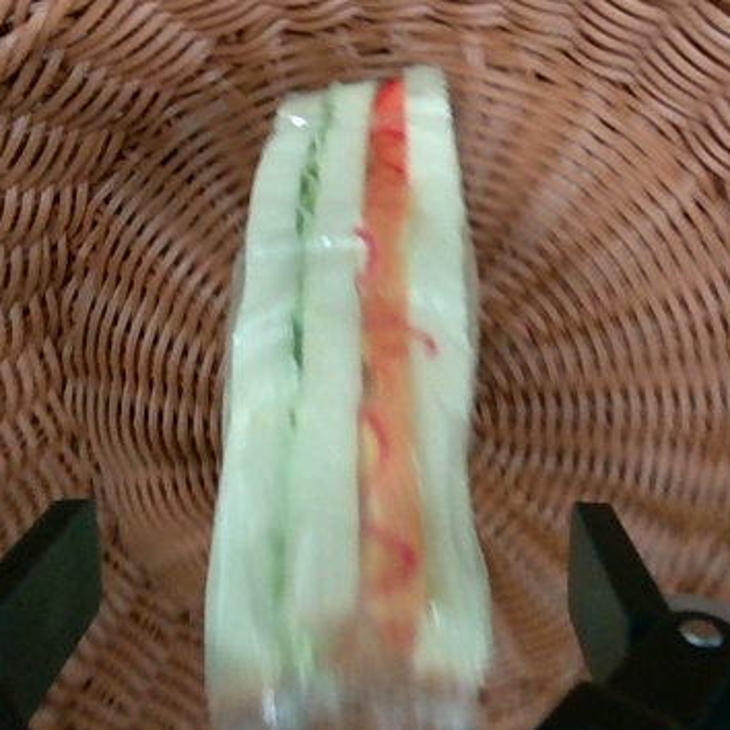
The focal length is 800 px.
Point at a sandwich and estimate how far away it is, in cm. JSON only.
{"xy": [347, 370], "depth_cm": 15.5}
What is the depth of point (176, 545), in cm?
25.9
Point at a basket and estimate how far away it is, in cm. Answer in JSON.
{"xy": [722, 227], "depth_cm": 22.6}
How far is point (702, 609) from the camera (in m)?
0.234
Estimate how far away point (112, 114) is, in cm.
22.3
